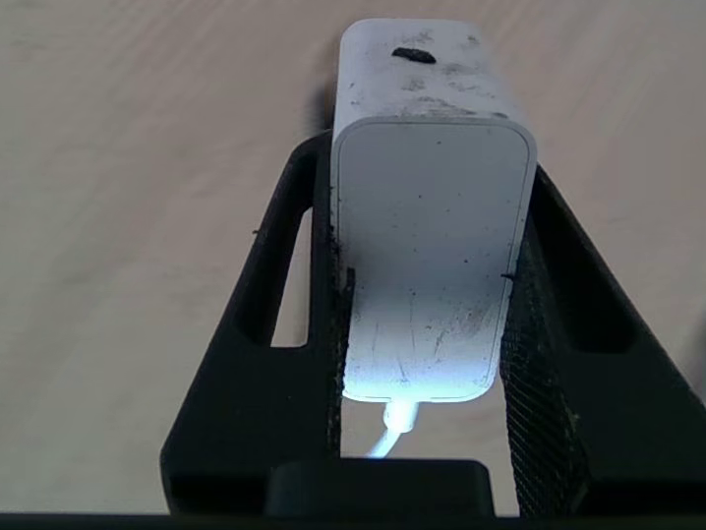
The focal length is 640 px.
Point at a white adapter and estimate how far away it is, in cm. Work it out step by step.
Pixel: (432, 154)
Endpoints: (331, 210), (527, 210)
Apparent size = 527 - 331 = 196 px
Actual size ≈ 3.0 cm
Distance from the camera = focal length · actual size / apparent size = 640 · 3.0 / 196 = 9.8 cm
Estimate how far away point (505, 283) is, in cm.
10.5
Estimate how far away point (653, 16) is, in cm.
33.3
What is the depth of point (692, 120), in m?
0.32
